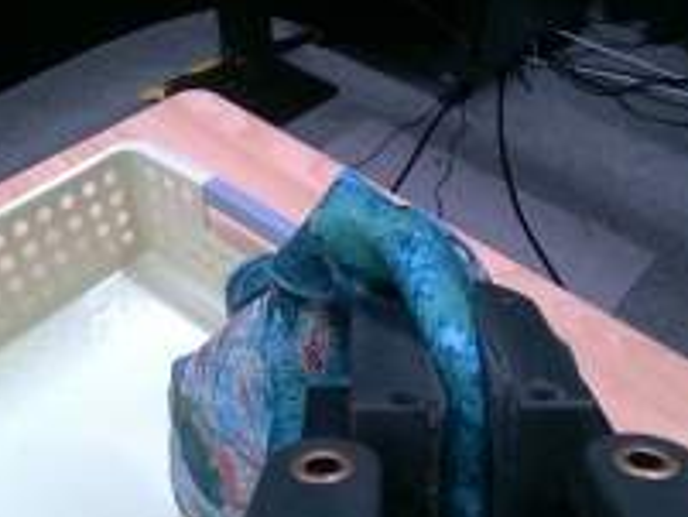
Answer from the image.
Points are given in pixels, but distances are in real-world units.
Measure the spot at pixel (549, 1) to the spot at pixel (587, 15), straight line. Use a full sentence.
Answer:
The 3D distance between the spot at pixel (549, 1) and the spot at pixel (587, 15) comes to 36.2 cm.
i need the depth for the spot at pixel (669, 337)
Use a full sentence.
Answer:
From the viewpoint of this photo, the spot at pixel (669, 337) is 130.0 cm away.
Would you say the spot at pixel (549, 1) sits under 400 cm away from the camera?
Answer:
Yes
